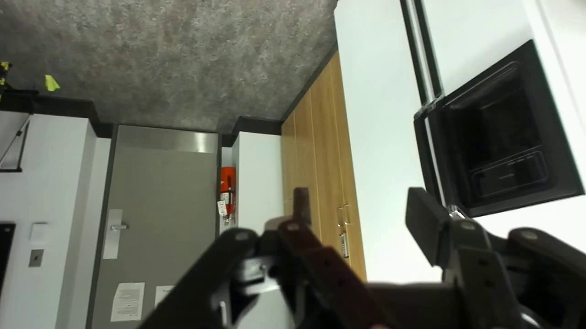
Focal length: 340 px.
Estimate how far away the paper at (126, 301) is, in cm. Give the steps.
Actual span ≈ 23.6 cm
Edges: (113, 300), (143, 303)
Apparent span = √((143 − 113)² + (303 − 300)²) = 30 px
Depth = focal length × actual span ÷ apparent span = 340 × 23.6 ÷ 30 = 267.5 cm
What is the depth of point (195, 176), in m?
3.294
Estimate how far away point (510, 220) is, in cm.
79.0
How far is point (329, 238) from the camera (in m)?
1.940
